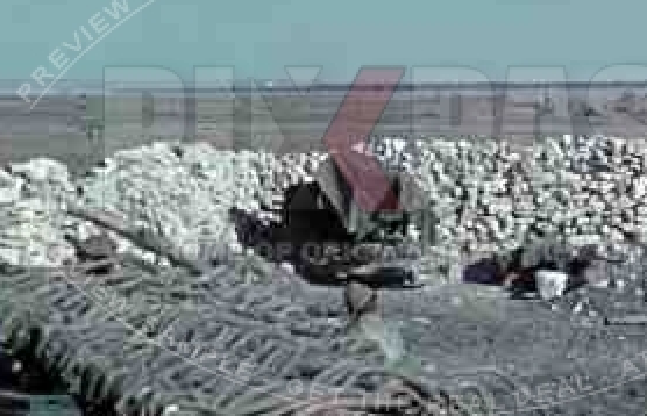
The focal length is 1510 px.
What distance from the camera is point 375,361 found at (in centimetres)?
449

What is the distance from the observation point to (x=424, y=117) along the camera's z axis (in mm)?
44322

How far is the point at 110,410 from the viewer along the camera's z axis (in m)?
3.84

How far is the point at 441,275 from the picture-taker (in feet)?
59.4

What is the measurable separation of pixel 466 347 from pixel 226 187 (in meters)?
7.84

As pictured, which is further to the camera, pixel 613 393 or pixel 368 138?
pixel 368 138

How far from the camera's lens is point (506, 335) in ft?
45.4

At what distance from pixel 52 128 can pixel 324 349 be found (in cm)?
3699

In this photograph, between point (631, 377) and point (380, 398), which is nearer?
point (380, 398)

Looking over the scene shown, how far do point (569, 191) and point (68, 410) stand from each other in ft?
50.7

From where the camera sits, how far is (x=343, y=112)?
23.8 m

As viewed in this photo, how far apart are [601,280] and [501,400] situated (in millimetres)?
6492

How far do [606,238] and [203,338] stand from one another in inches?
564

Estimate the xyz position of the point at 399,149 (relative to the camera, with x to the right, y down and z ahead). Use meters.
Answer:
(1.05, -0.81, 20.93)

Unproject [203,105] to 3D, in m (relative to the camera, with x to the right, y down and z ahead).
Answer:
(-3.54, -3.03, 44.76)

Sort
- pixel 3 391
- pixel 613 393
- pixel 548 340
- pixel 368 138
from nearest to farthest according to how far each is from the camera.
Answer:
pixel 3 391, pixel 613 393, pixel 548 340, pixel 368 138

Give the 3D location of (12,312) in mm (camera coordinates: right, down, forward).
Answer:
(-830, 280, 4094)

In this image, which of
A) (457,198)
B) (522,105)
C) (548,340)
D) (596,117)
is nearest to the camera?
(548,340)

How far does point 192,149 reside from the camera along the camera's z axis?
838 inches

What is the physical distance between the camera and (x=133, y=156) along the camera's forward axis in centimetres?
2000

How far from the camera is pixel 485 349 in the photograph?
13.0 m

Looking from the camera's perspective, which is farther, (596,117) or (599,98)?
(599,98)

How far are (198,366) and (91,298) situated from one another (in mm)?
456
